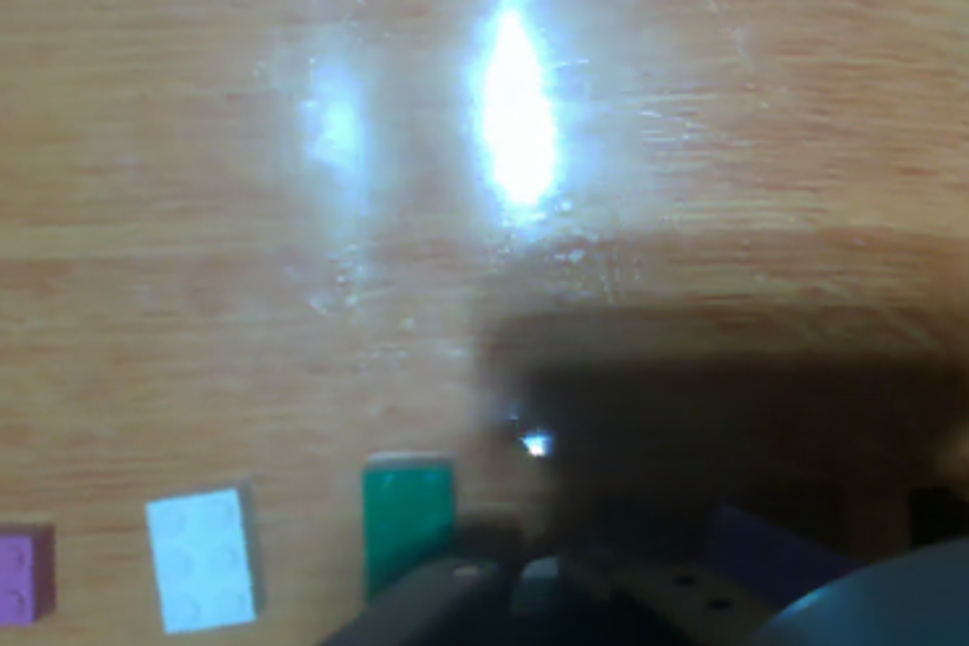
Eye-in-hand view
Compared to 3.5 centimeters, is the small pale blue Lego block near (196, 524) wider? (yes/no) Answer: no
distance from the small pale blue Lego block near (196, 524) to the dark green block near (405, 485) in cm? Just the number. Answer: 3.7
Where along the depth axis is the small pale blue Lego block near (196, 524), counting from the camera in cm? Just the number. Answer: 21.1
